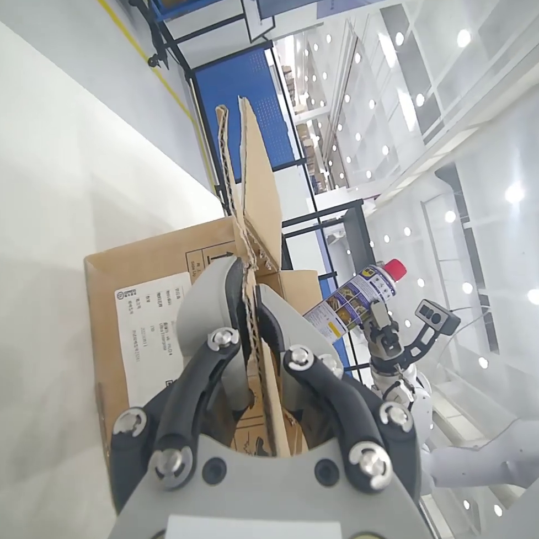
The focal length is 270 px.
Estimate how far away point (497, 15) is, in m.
2.857
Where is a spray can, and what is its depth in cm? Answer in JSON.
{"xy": [345, 309], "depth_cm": 40.8}
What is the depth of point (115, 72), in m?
1.550
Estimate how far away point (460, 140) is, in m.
4.082
